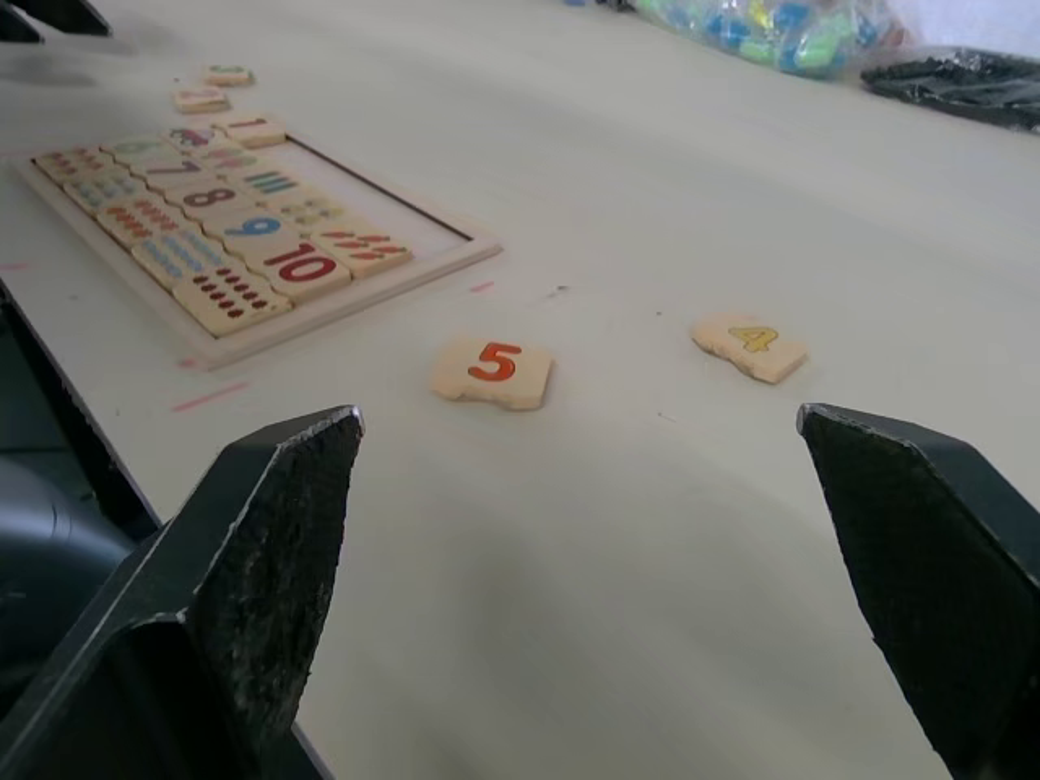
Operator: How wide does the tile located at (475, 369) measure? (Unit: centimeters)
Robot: 3.7 cm
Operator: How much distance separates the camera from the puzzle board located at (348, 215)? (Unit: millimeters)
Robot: 277 mm
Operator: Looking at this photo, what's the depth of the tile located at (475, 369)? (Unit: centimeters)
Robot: 20.7 cm
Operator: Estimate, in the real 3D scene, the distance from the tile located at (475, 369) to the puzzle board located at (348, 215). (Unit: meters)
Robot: 0.116 m
